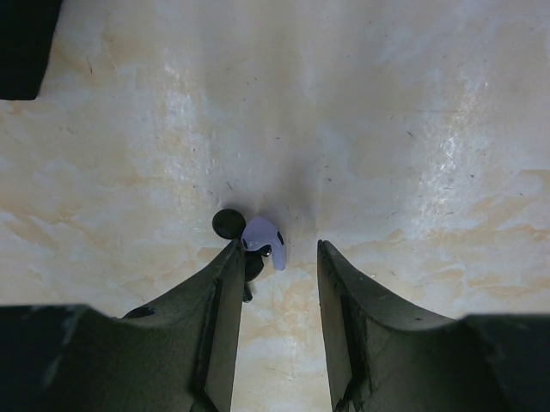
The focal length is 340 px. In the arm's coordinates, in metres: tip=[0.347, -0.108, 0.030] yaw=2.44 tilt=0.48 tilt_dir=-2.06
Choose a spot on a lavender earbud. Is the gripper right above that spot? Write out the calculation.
Lavender earbud: at (260, 233)
Where the gripper would land: (284, 235)
Offset right in the picture ≈ -0.011 m
Offset up in the picture ≈ 0.004 m
Picture right, in the arm's axes = (cos(yaw), sin(yaw)) = (cos(2.44), sin(2.44)) = (-0.764, 0.645)
Picture up, in the arm's axes = (-sin(yaw), cos(yaw)) = (-0.645, -0.764)
Move = offset right × picture right + offset up × picture up = -0.011 × (-0.764, 0.645) + 0.004 × (-0.645, -0.764) = (0.006, -0.010) m
Goal = tip + move = (0.347, -0.108) + (0.006, -0.010) = (0.353, -0.118) m
Distance to move = √(0.006² + (-0.010)²) = 0.012 m
Lined up (within 0.02 m)? 0.012 < 0.02, so yes
